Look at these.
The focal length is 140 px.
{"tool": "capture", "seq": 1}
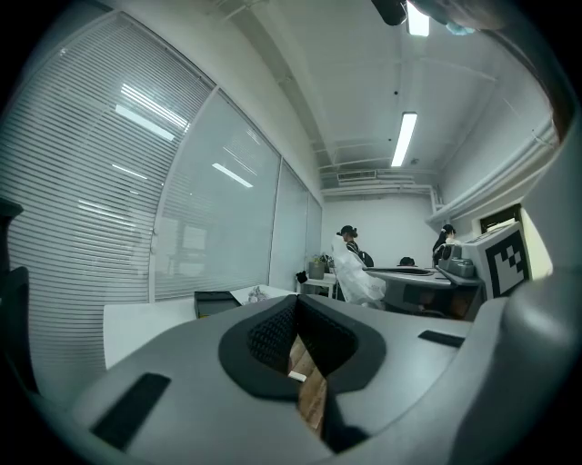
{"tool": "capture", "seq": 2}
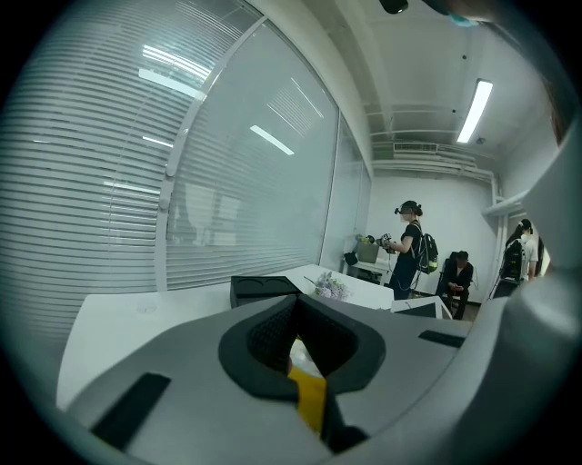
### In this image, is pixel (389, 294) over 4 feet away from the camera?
no

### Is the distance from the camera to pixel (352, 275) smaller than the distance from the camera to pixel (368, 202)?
yes

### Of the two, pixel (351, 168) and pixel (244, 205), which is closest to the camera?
pixel (244, 205)

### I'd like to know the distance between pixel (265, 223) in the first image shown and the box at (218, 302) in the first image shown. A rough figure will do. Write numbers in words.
three feet

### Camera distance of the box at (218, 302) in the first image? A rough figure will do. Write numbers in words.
two feet

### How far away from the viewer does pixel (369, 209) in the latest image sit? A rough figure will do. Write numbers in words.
nine feet

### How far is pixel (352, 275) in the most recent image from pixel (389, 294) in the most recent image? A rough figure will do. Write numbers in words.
five feet

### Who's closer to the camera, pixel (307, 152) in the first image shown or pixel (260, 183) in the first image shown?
pixel (260, 183) in the first image shown

